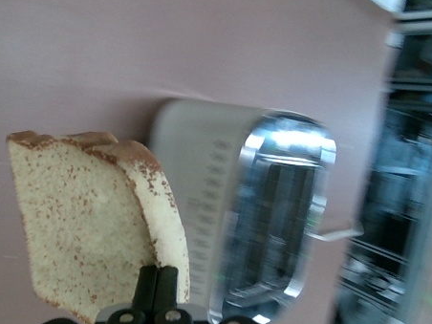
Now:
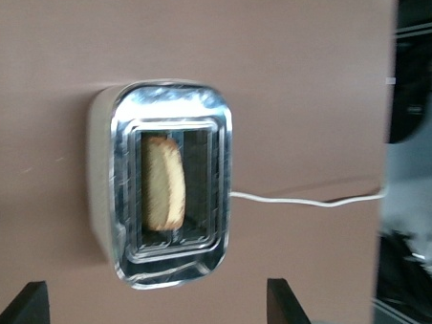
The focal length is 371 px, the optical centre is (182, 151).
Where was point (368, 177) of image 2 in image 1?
[345, 212]
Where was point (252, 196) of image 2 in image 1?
hidden
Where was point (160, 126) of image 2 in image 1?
[282, 160]
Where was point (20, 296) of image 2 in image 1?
on the gripper
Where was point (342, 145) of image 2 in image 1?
[335, 182]
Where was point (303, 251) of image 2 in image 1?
hidden
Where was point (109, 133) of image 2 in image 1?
[239, 162]
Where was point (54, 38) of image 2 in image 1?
[132, 30]
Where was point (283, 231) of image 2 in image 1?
hidden
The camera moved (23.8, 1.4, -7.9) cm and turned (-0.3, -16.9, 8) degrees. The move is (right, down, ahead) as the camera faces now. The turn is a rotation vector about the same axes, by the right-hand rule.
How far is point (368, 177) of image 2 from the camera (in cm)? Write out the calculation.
Same point in image 1: (345, 212)
Lens distortion: small
With the camera's turn undone = (345, 212) rotated by (0.3, 16.9, -8) degrees = (509, 186)
Shift in x = 509 - 368 = 141 px
Pixels from centre = 509 - 182 = 327 px
Depth = (focal length × move right - pixels from centre × move ahead) / shift = (371 × 23.8 - 327 × (-7.9)) / 141 = (8829.8 - (-2583.3)) / 141 = 11413.1 / 141 = 80.9 cm
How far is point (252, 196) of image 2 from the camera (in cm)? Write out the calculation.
Same point in image 1: hidden, so can't triangulate
Depth by eye ≈ 69.6 cm
